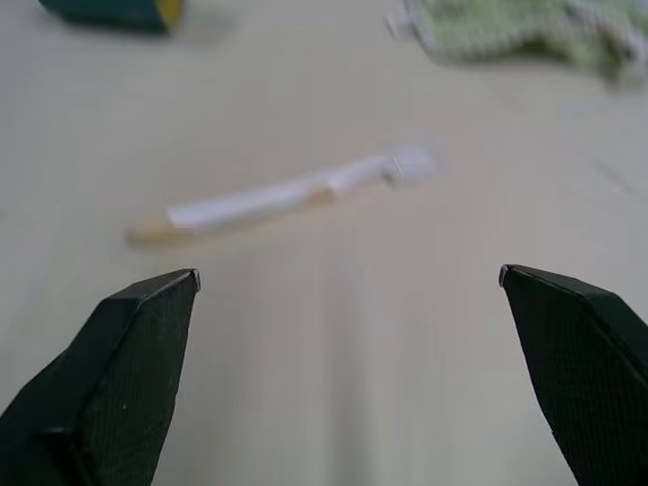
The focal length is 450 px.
In camera coordinates, point column 315, row 365 has a depth of 0.191 m.
Between point column 315, row 365 and point column 514, row 288, the distance is 0.112 m.
Between point column 514, row 288 and point column 448, row 16, the more distant from the lens is point column 448, row 16.
Comparing point column 326, row 216 with point column 332, row 446, the object at greater depth is point column 326, row 216.
By my estimate, point column 596, row 386 is 0.068 m from the camera.
Point column 535, row 28 appears at a camera distance of 0.405 m.
The actual distance between point column 448, row 16 and point column 326, row 216 is close to 0.307 m.
